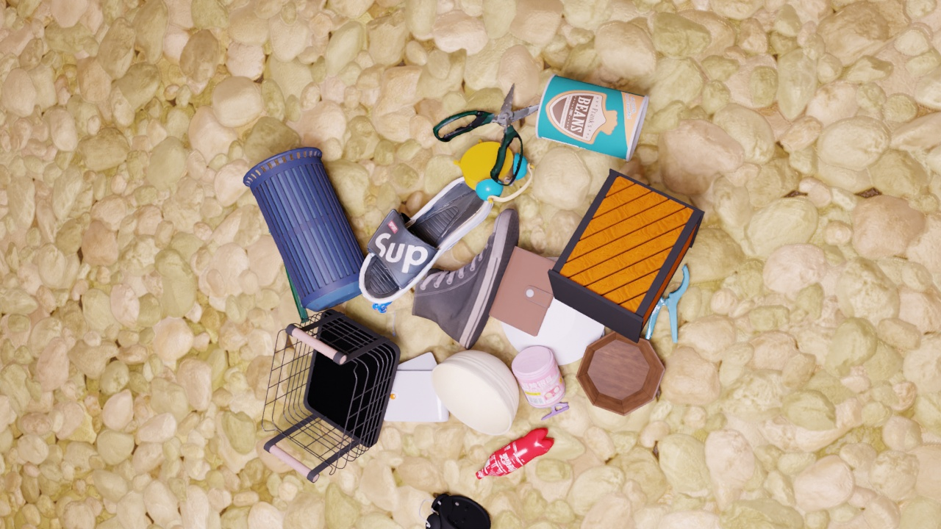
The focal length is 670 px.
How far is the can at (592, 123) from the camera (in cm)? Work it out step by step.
Opposite edges: (539, 103), (641, 130)
Physical span ≈ 15.9 cm
Span in the image = √((641 − 539)² + (130 − 103)²) = 106 px
Distance = focal length × physical span / span in the image = 670 × 15.9 / 106 = 100.5 cm
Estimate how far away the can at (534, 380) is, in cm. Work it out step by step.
Opposite edges: (525, 348), (555, 405)
Physical span ≈ 10.1 cm
Span in the image = √((555 − 525)² + (405 − 348)²) = 64 px
Distance = focal length × physical span / span in the image = 670 × 10.1 / 64 = 105.7 cm
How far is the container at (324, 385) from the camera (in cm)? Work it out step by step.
Opposite edges: (332, 309), (332, 472)
Physical span ≈ 26.6 cm
Span in the image = 472 − 309 = 163 px
Distance = focal length × physical span / span in the image = 670 × 26.6 / 163 = 109.3 cm
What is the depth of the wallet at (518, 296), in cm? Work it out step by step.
Opposite edges: (540, 255), (512, 326)
Physical span ≈ 11.9 cm
Span in the image = √((540 − 512)² + (326 − 255)²) = 76 px
Distance = focal length × physical span / span in the image = 670 × 11.9 / 76 = 104.9 cm
